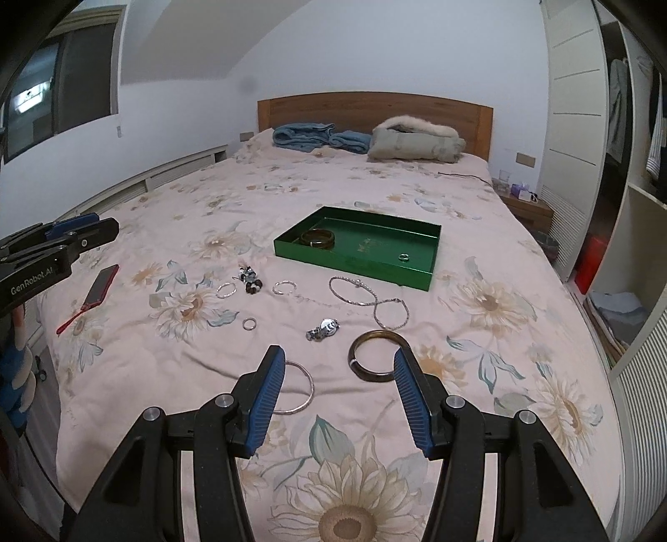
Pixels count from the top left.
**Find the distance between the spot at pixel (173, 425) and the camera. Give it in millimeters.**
62 millimeters, roughly.

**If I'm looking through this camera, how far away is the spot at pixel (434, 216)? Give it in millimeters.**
The spot at pixel (434, 216) sits about 682 millimeters away.

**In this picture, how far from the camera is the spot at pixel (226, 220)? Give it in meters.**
Maybe 0.659 meters.

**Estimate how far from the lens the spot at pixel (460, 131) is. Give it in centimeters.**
Somewhere near 143.0 centimeters.

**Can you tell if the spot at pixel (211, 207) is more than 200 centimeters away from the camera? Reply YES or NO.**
NO

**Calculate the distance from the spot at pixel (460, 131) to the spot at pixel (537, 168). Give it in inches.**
Approximately 27.6 inches.

